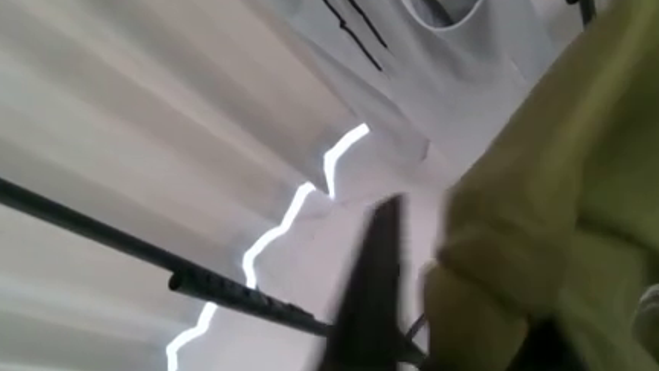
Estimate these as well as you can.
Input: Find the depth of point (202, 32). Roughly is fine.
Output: About 4 ft
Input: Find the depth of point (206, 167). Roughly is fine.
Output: About 5 ft
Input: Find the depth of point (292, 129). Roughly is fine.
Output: About 5 ft
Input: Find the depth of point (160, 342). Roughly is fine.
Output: About 5 ft
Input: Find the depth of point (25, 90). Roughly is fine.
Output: About 4 ft
